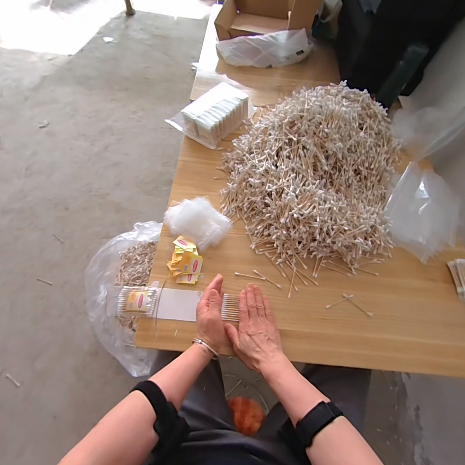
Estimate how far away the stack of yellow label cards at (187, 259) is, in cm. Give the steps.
Edge pixels: (183, 236), (183, 284)
Real size ≈ 10.6 cm
Apparent size = 284 - 236 = 48 px
Focal length ≈ 220 px
Depth = focal length × real size / apparent size = 220 × 10.6 / 48 = 48.6 cm
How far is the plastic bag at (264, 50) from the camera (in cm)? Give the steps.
Edge pixels: (221, 56), (313, 44)
Real size ≈ 34.7 cm
Apparent size = √((313 - 221)² + (56 - 44)²) = 93 px
Depth = focal length × real size / apparent size = 220 × 34.7 / 93 = 82.1 cm
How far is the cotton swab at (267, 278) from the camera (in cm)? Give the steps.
Edge pixels: (253, 270), (281, 288)
Real size ≈ 7.5 cm
Apparent size = √((281 - 253)² + (288 - 270)²) = 33 px
Depth = focal length × real size / apparent size = 220 × 7.5 / 33 = 50.0 cm
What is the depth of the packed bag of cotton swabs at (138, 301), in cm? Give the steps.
Edge pixels: (117, 301), (156, 301)
Real size ≈ 8.1 cm
Apparent size = 156 - 117 = 39 px
Depth = focal length × real size / apparent size = 220 × 8.1 / 39 = 45.7 cm
